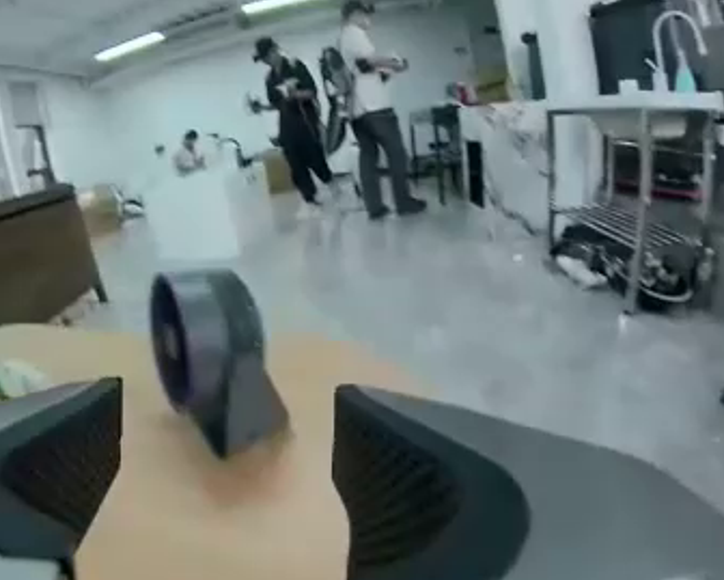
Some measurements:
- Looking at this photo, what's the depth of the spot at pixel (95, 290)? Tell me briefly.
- Depth: 1.46 m.
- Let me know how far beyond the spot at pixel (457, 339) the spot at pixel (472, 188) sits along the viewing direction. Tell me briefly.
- 0.85 m more distance.
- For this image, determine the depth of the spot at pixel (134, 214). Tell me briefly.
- The spot at pixel (134, 214) sits about 3.82 m away.
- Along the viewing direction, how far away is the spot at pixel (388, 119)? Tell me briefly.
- Close to 2.45 m.
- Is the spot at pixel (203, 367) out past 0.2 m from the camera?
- Yes
